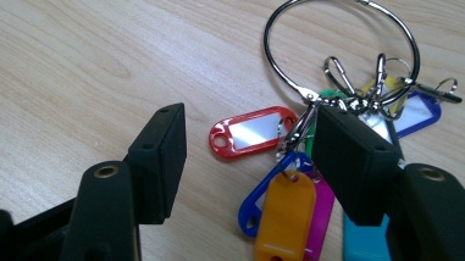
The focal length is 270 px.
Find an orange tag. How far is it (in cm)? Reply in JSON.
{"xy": [288, 209], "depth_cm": 11.7}
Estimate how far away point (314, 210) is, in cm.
12.1
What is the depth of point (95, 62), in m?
0.15
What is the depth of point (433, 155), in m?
0.15
